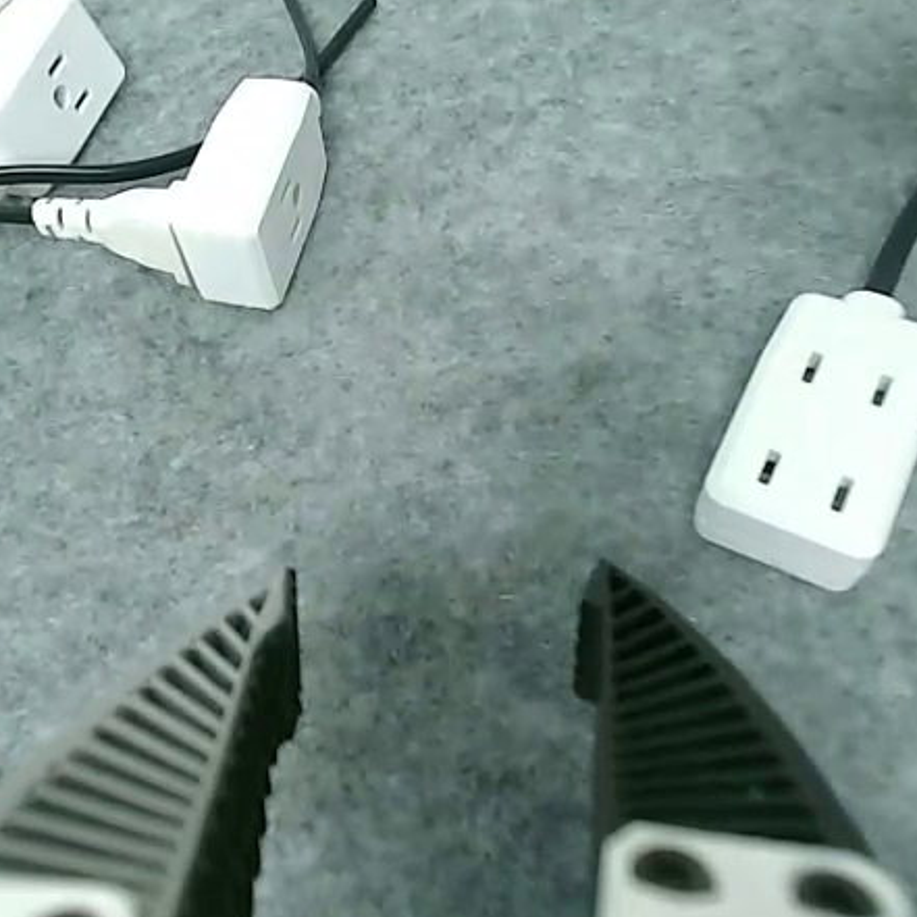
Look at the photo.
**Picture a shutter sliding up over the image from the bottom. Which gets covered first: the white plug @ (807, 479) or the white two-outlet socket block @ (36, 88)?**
The white plug

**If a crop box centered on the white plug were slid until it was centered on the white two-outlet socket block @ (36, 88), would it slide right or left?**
Left

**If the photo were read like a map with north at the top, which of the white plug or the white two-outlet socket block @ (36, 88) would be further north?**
The white two-outlet socket block

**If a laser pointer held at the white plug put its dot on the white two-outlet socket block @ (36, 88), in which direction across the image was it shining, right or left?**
Left

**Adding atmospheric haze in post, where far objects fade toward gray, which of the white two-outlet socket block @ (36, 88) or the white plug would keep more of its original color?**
The white plug

